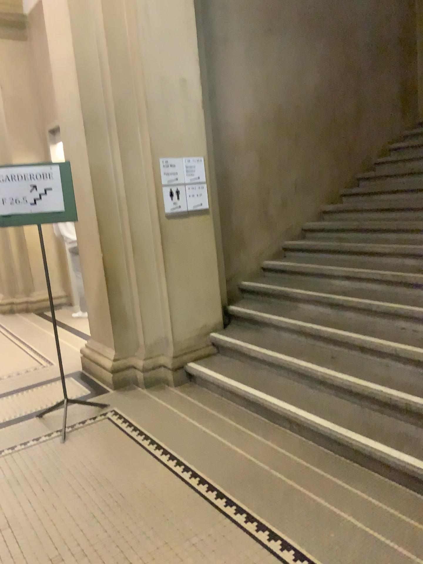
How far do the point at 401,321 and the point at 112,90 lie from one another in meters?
2.67

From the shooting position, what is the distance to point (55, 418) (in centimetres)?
341

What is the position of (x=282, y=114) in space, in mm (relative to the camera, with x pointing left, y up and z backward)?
(-716, 1703, -4840)

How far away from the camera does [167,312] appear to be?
3.91m

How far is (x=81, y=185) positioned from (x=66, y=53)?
3.19 feet

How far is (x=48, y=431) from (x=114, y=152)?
2110 mm

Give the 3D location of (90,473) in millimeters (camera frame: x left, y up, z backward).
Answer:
(695, -1101, -2682)

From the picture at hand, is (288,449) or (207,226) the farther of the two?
(207,226)

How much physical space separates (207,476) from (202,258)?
197 centimetres

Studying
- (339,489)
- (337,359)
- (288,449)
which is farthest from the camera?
(337,359)

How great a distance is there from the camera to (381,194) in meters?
4.93

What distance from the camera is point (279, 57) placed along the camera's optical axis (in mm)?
4762

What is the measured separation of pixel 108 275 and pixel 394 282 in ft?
7.45

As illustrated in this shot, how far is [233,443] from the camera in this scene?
2.88 meters

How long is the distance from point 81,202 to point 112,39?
1.24 m

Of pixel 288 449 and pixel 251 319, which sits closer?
pixel 288 449

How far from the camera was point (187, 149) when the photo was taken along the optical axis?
12.5ft

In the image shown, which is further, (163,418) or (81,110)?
(81,110)

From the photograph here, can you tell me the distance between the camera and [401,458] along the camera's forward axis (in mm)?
2297

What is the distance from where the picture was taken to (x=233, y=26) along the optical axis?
4359mm

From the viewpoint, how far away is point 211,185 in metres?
4.23

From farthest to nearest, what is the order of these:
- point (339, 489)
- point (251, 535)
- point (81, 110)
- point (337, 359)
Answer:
point (81, 110), point (337, 359), point (339, 489), point (251, 535)

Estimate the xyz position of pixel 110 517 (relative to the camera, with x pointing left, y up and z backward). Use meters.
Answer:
(0.50, -1.16, -2.30)
